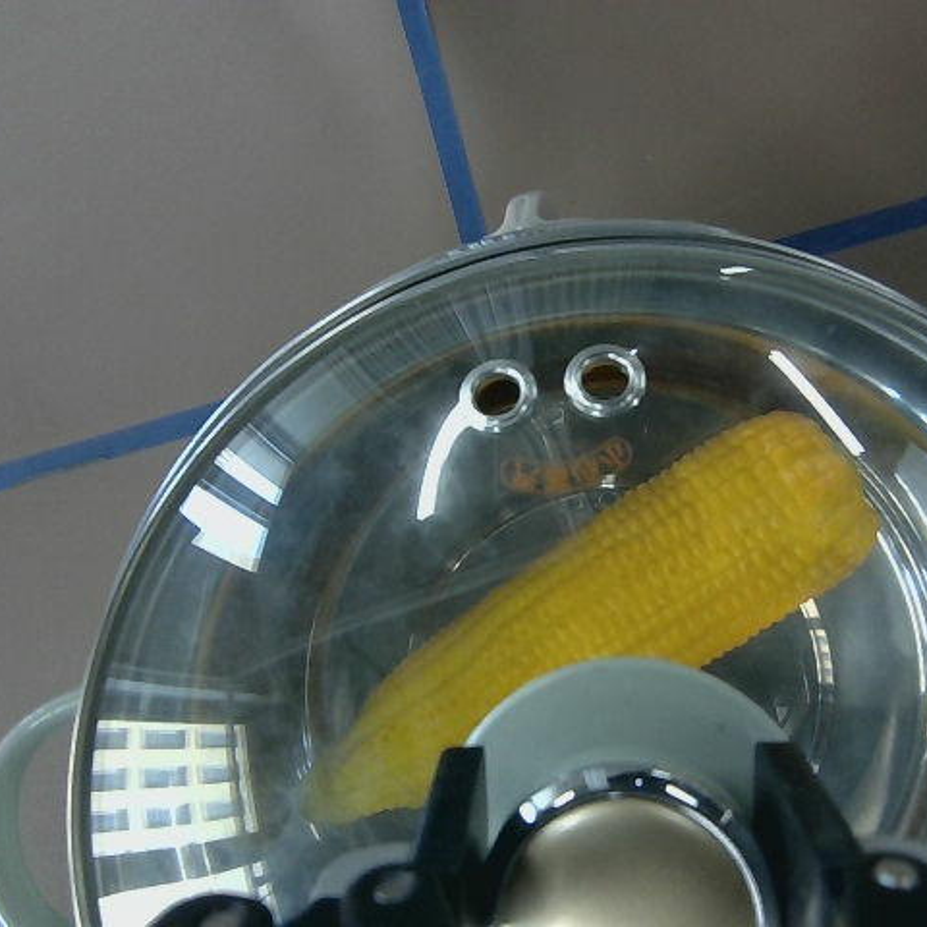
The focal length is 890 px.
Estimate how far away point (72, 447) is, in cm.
33.9
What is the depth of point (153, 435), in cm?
33.7
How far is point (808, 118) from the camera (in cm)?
32.4
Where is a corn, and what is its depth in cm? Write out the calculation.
Position in the image: (759, 520)
Endpoints: (304, 805), (849, 464)
Apparent span = sqrt((849 - 304)**2 + (805 - 464)**2) = 643 px
Actual span ~ 17.5 cm
Depth = focal length * actual span / apparent span = 890 * 17.5 / 643 = 24.2 cm
